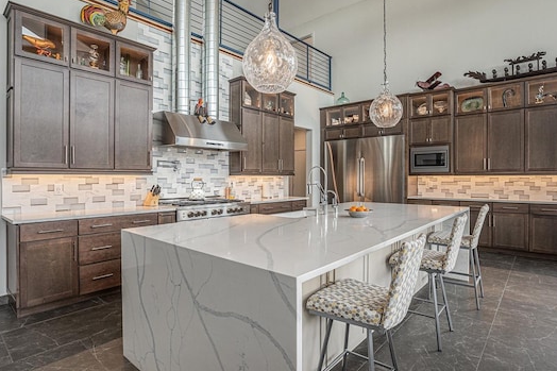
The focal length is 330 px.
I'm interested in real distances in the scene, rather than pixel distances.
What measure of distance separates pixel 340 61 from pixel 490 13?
2.91 meters

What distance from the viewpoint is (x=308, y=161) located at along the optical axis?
7.12m

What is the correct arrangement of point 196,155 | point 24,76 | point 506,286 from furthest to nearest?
point 196,155
point 506,286
point 24,76

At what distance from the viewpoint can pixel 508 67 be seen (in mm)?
5251

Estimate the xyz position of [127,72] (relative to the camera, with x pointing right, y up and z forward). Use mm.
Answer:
(-1837, 1371, 3929)

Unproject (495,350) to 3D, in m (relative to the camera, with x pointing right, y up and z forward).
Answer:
(1.52, -1.15, 2.33)

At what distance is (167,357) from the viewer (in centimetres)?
186

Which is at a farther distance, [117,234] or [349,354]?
[117,234]

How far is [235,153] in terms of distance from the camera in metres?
5.24

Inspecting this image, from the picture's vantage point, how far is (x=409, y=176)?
603 cm

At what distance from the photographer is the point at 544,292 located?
343cm

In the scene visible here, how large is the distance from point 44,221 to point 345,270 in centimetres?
264

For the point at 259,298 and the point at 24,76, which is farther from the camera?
the point at 24,76

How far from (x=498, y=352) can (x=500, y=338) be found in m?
0.24

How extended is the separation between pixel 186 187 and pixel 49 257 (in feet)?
6.64

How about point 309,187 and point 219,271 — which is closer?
point 219,271

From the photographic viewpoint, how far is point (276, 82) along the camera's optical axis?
2.55 metres

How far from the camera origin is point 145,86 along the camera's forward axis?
3924 mm

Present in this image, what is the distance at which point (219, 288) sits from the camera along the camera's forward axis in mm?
1509

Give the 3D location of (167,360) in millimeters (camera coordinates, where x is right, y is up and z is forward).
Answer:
(-615, -968, 1859)

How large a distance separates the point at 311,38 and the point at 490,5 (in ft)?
12.1

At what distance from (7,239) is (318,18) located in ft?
23.7

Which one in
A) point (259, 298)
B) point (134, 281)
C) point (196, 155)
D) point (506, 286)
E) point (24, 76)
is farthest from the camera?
point (196, 155)
